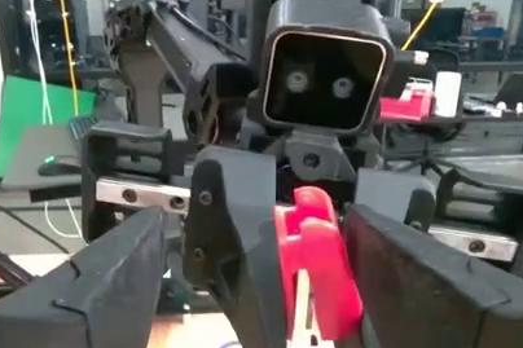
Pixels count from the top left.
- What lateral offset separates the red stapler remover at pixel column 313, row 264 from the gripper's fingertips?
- Right by 0.5in.
